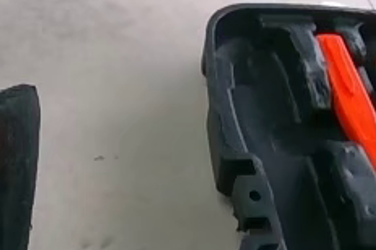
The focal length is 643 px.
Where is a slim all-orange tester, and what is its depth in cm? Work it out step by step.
Location: (346, 107)
Edge pixels: (338, 125), (375, 111)
Apparent size = √((375 − 338)² + (125 − 111)²) = 40 px
True size ≈ 2.0 cm
Depth = focal length × true size ÷ apparent size = 643 × 2.0 ÷ 40 = 32.1 cm
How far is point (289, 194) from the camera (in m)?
0.281
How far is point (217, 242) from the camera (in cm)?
26.5
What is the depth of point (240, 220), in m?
0.254
